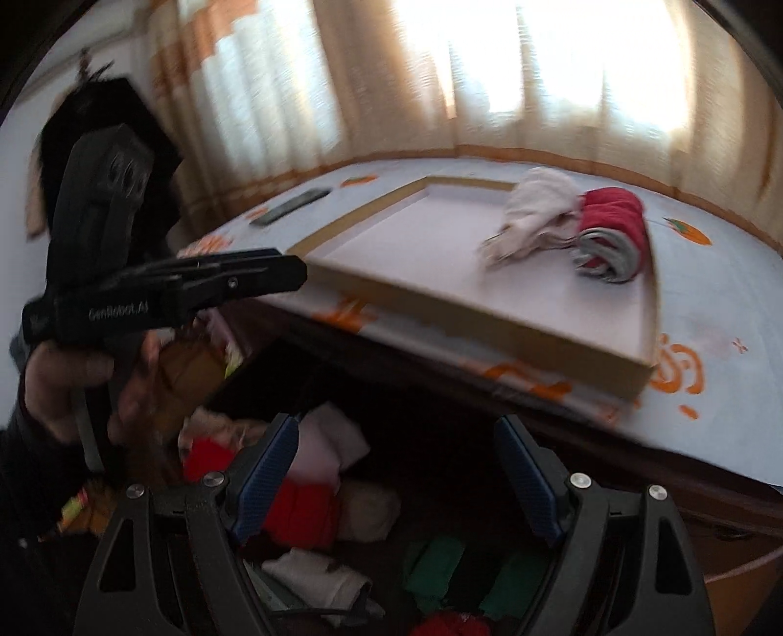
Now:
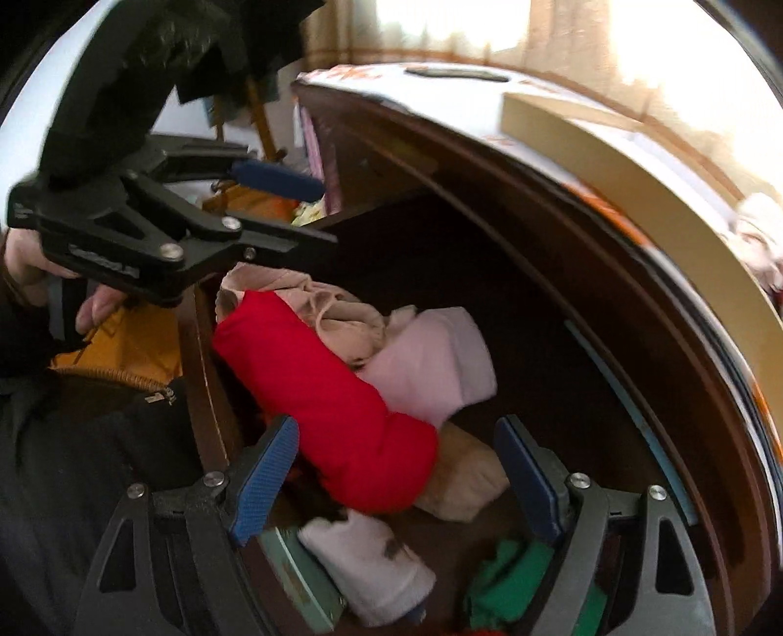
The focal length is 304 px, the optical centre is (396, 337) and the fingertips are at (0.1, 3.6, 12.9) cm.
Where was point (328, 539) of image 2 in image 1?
[279, 566]
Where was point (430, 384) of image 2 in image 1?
[317, 459]
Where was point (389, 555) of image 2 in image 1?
[328, 571]
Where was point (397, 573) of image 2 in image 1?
[332, 580]
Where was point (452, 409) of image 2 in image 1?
[337, 469]
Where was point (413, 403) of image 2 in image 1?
[310, 474]
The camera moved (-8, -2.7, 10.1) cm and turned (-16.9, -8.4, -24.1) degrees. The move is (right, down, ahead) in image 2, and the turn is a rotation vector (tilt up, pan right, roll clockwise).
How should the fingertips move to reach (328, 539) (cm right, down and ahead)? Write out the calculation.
In image 1: (279, 566)
Lens distortion: too large to triangulate
Depth by eye ~ 12.0 cm
Right of the camera ~ -3.3 cm
Down from the camera ~ 9.7 cm
Offset = (right, down, depth) - fingertips = (-3.3, 9.7, 12.0) - (0.1, 3.6, 12.9) = (-3.4, 6.1, -0.9) cm
Between the fingers? no
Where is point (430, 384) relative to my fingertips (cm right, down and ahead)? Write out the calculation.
In image 1: (317, 459)
Lens distortion: too large to triangulate
Depth by eye ~ 18.9 cm
Right of the camera = (x - centre x) * depth / focal length = (430 - 396) * 18.9 / 304 = 2.1 cm
Down from the camera = (y - centre y) * depth / focal length = (384 - 337) * 18.9 / 304 = 2.9 cm
Offset = (right, down, depth) - fingertips = (2.1, 2.9, 18.9) - (0.1, 3.6, 12.9) = (2.0, -0.7, 6.0) cm
Between the fingers? no
